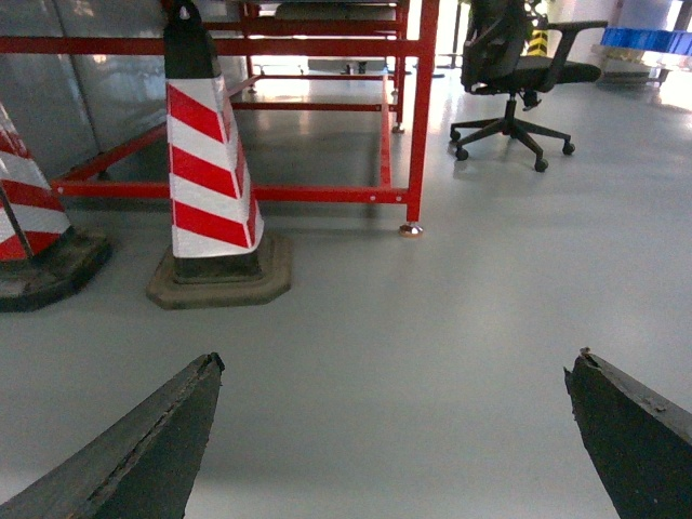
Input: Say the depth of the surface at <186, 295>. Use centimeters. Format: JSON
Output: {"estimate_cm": 108.7}
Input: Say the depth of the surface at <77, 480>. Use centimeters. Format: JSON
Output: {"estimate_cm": 6.6}
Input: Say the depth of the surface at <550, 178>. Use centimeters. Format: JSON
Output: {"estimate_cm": 191.2}
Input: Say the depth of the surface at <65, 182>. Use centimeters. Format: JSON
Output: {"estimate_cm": 144.4}
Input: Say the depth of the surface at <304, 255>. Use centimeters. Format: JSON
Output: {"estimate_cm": 131.4}
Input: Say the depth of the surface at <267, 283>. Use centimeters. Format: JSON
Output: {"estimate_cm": 113.3}
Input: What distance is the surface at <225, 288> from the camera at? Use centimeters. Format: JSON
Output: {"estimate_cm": 111.3}
